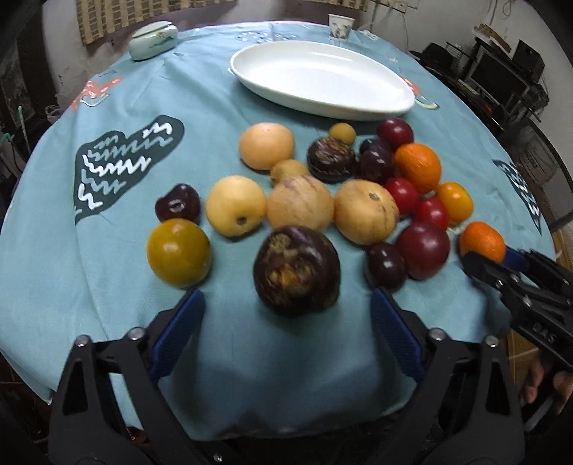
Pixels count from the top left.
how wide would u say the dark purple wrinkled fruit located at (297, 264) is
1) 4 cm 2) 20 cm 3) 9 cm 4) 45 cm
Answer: 1
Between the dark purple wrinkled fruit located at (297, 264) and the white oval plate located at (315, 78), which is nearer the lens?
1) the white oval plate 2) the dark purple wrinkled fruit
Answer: 2
